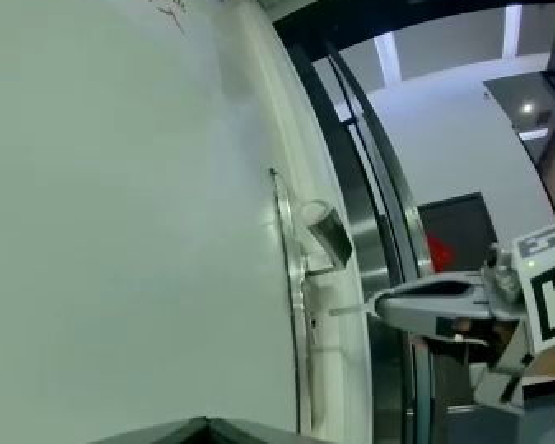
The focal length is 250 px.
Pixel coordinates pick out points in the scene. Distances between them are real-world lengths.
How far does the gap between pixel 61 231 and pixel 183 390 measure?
0.10 meters

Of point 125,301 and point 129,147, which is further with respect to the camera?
point 129,147

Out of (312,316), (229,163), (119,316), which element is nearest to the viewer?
(119,316)

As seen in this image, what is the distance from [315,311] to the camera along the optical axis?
299mm

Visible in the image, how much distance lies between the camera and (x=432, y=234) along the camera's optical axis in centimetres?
301.4

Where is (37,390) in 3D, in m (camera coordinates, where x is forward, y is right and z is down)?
(0.043, -0.077, 0.052)

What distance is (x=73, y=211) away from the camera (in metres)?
0.08

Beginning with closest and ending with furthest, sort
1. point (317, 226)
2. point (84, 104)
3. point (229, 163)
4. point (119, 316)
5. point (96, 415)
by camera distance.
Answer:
point (96, 415) < point (119, 316) < point (84, 104) < point (317, 226) < point (229, 163)

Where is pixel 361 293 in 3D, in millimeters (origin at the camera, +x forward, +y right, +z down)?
(416, 145, 114)

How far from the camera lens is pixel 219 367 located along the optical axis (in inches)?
5.27

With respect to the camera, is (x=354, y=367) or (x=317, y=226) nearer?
(x=317, y=226)

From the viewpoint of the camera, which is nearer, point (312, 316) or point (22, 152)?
point (22, 152)

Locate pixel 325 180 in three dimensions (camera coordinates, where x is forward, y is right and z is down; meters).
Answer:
(0.454, 0.082, -0.073)

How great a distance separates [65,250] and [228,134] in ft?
0.70

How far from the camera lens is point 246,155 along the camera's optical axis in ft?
0.93

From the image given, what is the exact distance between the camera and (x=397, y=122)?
3.75 m

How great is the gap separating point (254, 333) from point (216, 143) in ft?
0.56

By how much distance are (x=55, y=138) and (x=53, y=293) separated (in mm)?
72

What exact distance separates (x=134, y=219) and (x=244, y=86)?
1.116 feet

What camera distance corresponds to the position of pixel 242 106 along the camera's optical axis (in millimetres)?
339

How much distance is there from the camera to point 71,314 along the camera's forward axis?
67 millimetres

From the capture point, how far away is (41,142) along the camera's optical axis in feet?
0.26

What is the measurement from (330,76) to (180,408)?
157.4 centimetres
